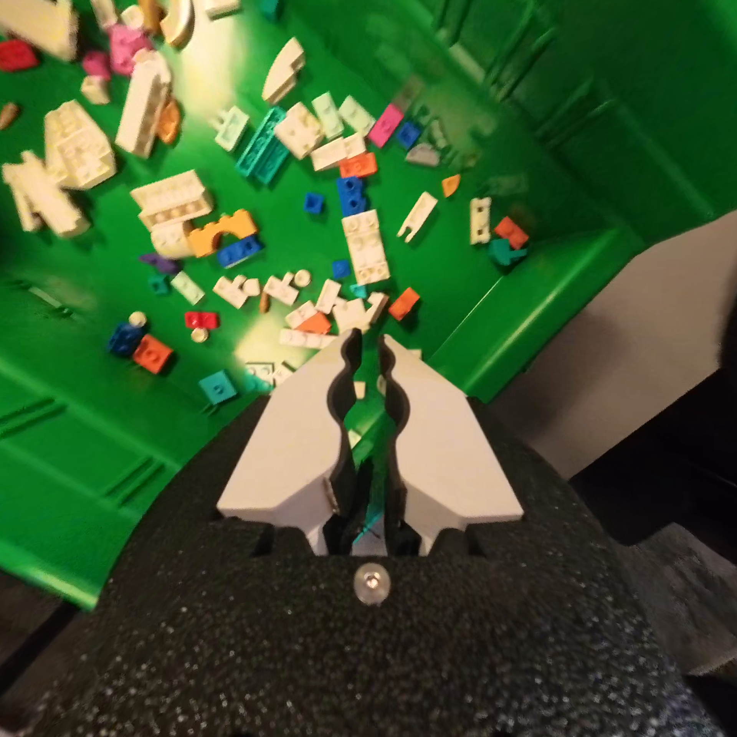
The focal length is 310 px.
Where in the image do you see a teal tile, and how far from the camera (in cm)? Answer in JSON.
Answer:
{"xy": [217, 385], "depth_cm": 18.0}

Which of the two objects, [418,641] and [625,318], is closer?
[418,641]

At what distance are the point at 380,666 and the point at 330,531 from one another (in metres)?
0.095

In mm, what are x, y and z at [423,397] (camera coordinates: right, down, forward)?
(17, 9, 95)

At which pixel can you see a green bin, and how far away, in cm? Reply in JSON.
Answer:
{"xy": [518, 319], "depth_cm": 13.0}

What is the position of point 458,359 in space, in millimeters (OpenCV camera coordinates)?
(44, -4, 151)

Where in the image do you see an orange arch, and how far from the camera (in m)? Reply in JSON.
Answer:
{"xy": [223, 227], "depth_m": 0.151}

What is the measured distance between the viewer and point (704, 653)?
1241 millimetres

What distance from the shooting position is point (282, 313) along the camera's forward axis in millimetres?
172

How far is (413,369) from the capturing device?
0.356ft

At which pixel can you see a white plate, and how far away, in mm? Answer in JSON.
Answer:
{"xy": [365, 247], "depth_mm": 158}

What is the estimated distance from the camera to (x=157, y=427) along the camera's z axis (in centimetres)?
15.4

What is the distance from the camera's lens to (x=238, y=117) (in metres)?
0.142

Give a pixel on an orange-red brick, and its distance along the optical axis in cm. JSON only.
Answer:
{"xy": [153, 353], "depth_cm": 17.4}

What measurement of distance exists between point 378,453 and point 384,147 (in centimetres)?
15.1

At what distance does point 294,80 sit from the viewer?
0.139m

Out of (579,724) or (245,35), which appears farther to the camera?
(245,35)

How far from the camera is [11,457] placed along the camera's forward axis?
109 millimetres

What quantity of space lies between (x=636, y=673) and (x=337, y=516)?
0.337ft

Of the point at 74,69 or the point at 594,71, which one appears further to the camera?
the point at 74,69

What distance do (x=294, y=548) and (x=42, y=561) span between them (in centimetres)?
10.0

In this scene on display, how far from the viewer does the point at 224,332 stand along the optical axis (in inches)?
6.88
